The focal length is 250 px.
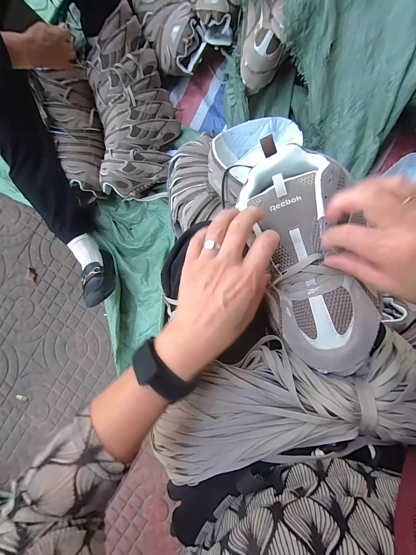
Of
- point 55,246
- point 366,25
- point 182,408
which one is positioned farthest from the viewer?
point 55,246

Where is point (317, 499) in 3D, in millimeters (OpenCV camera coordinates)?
(81, 165, 184)

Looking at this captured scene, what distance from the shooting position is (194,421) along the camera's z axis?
291 millimetres

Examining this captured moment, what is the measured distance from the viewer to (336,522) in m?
0.164

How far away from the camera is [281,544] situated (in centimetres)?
15.0

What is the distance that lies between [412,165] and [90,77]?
914mm

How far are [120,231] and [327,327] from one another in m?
0.743

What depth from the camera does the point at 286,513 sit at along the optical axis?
16.8cm

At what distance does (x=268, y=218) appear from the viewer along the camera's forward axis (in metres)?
0.282

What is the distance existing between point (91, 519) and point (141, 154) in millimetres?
771

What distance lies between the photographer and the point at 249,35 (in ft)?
2.085

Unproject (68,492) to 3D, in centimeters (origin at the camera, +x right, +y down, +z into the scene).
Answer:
(-10.9, 16.8, 19.5)

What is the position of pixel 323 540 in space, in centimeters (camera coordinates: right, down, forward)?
(7.1, 16.1, 15.2)

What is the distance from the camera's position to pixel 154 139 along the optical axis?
30.04 inches

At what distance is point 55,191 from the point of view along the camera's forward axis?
2.350ft

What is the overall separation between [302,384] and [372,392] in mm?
69

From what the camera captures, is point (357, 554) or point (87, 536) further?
point (87, 536)

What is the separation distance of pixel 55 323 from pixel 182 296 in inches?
32.05

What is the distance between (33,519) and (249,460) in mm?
192

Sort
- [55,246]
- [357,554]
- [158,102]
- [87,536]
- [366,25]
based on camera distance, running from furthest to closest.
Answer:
1. [55,246]
2. [158,102]
3. [366,25]
4. [87,536]
5. [357,554]

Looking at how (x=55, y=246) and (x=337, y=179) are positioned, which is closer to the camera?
(x=337, y=179)

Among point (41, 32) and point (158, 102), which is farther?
point (158, 102)

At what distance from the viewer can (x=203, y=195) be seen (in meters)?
0.619
